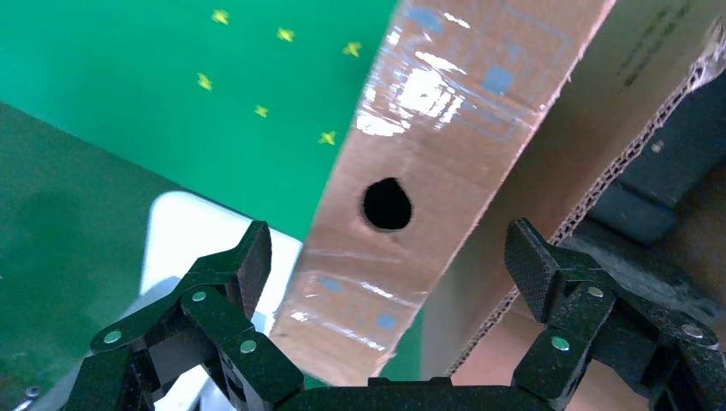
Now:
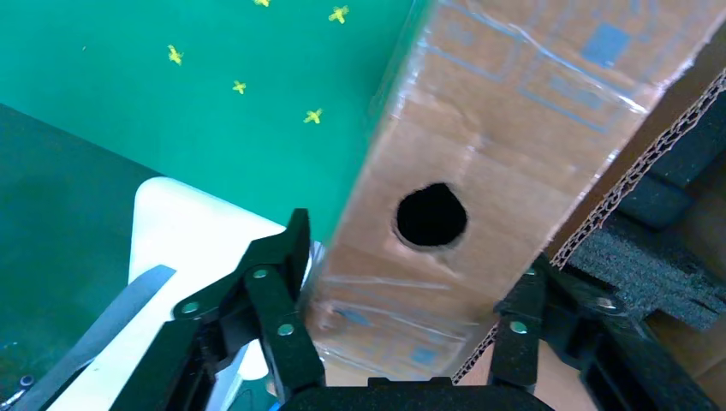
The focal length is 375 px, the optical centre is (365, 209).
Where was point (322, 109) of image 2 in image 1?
[335, 131]
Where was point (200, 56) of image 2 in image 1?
[227, 83]
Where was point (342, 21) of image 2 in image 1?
[356, 56]
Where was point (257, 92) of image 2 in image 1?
[277, 116]
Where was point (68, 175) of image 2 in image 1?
[99, 188]
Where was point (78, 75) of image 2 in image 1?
[116, 99]
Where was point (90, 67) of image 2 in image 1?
[127, 91]
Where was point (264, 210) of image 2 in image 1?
[279, 223]
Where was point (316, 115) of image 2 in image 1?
[330, 136]
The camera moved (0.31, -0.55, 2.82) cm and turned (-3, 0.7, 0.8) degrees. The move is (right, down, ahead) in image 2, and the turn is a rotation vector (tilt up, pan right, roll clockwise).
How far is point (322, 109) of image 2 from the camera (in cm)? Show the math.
In image 1: (335, 131)
Lens distortion: small
Without the rotation = (335, 131) rotated by (3, -0.7, -0.8) degrees = (329, 111)
Disparity in x = 329 − 322 = 7 px, too small to triangulate
Estimated depth ≈ 31.9 cm
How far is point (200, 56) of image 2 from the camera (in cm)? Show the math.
In image 1: (227, 83)
Lens distortion: small
Without the rotation = (227, 83) rotated by (3, -0.7, -0.8) degrees = (217, 62)
Disparity in x = 217 − 200 = 17 px
Pixels from centre = 217 − 365 = -148 px
Depth = (focal length × move right − pixels from centre × move ahead) ÷ disparity = (375 × 0.31 − (-148) × 2.82) ÷ 17 = (116.25 − (-417.36)) ÷ 17 = 533.61 ÷ 17 = 31.4 cm
